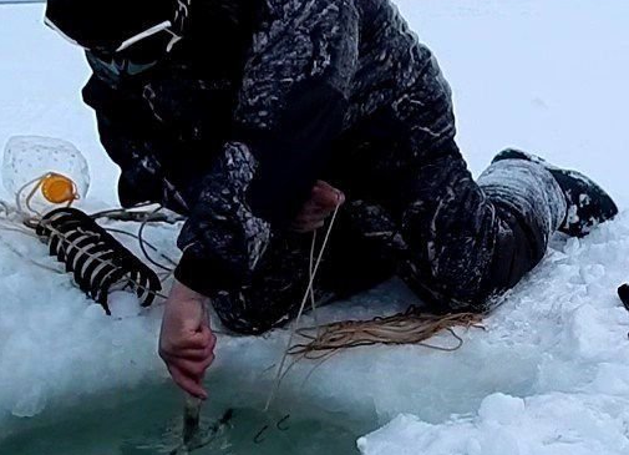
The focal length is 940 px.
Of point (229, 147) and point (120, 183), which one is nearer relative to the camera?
point (229, 147)

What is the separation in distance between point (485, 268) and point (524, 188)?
13.3 inches

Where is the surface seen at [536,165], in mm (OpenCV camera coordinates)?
(550, -155, 2364)

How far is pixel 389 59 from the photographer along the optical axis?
71.4 inches

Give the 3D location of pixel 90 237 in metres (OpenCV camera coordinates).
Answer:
(-0.50, 0.02, 2.08)

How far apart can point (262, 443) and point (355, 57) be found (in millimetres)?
714

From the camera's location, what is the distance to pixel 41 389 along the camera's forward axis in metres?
1.83

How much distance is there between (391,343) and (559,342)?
0.32 metres

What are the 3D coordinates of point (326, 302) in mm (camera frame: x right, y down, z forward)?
(27, 164, 2063)

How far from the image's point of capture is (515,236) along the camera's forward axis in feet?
6.56

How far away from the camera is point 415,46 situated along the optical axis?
1895 mm

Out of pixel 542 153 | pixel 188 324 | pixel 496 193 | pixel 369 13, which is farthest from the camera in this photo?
pixel 542 153

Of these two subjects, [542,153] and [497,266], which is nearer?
[497,266]

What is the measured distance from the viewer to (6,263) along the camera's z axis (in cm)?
207

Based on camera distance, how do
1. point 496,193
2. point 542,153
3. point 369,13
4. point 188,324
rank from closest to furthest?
1. point 188,324
2. point 369,13
3. point 496,193
4. point 542,153

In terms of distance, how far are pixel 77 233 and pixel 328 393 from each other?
70cm

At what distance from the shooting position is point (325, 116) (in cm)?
154

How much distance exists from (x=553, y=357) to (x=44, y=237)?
1177 mm

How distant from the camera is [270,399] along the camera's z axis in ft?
5.96

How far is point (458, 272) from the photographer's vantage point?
1.89 metres

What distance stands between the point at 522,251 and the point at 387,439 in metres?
0.73

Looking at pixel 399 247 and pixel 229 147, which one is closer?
pixel 229 147

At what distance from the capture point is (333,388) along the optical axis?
5.89 ft
